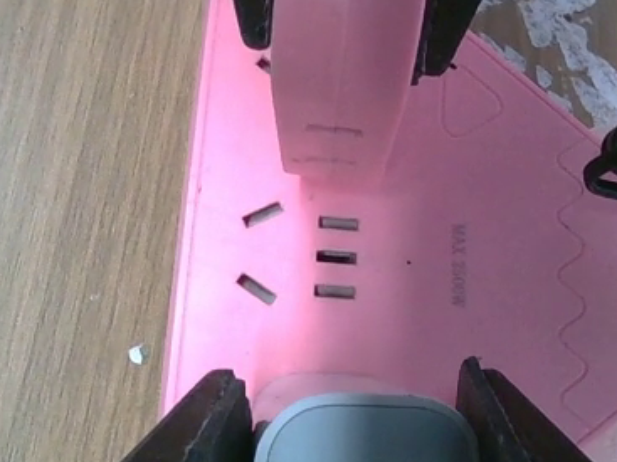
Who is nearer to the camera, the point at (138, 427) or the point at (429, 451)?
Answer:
The point at (429, 451)
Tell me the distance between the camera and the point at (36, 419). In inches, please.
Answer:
About 6.1 inches
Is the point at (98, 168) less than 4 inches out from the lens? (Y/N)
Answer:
N
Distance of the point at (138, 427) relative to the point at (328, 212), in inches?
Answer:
About 3.0 inches
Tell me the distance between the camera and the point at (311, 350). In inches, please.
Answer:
About 4.6 inches
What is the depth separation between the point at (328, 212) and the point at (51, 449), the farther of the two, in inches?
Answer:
About 1.3 inches
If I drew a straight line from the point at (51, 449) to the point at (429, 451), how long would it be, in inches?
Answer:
About 4.2 inches
